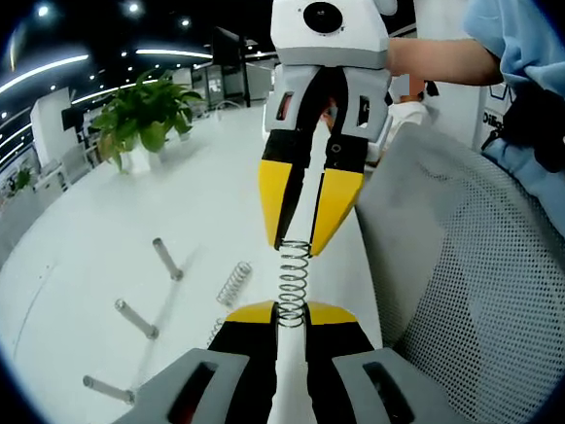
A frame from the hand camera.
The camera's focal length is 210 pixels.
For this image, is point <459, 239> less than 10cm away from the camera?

No

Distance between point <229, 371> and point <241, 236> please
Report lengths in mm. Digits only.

234

